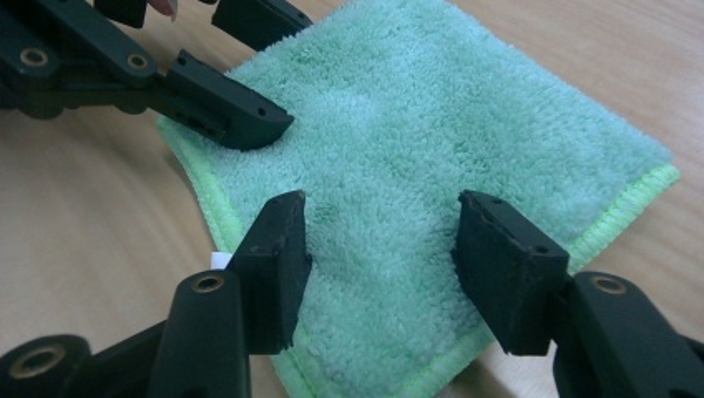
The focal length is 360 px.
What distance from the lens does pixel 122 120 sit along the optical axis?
0.16 meters

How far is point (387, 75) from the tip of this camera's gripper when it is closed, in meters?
0.05

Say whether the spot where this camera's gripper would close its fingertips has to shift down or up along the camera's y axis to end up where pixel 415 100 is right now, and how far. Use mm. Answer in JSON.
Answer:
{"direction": "up", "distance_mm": 37}

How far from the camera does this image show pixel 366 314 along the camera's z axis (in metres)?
0.08

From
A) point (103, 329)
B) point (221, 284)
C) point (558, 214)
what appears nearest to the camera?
point (221, 284)

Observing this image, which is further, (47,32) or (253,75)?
(253,75)

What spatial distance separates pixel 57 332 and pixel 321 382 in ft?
0.29

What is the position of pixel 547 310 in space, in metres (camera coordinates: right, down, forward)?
(0.036, 0.020, 0.065)

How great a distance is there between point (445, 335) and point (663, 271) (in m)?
0.08

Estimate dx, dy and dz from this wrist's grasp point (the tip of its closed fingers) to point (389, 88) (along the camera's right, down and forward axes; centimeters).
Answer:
(0.3, -4.2, 0.4)

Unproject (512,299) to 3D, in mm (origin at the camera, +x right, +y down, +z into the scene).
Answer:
(30, 19, 67)

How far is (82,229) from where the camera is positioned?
0.13 m

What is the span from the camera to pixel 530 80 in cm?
10.5

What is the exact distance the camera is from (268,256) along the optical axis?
6.4 cm

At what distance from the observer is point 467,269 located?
8.2 centimetres

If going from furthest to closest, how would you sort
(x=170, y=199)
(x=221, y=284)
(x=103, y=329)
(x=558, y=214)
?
(x=170, y=199), (x=103, y=329), (x=558, y=214), (x=221, y=284)

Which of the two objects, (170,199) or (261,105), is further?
(170,199)

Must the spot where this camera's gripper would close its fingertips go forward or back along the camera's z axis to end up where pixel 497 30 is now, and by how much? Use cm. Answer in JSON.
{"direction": "forward", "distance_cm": 6.0}

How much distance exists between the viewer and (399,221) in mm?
94

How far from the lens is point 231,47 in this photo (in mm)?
184

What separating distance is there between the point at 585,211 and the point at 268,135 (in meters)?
0.09

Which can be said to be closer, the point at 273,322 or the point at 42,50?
the point at 273,322

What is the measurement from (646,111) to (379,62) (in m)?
0.11

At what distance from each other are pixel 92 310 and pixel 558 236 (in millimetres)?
137

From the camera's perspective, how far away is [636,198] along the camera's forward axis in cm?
8.8

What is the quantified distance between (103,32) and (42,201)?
0.08 metres

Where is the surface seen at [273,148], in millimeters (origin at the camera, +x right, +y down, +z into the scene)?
(-24, -15, 112)
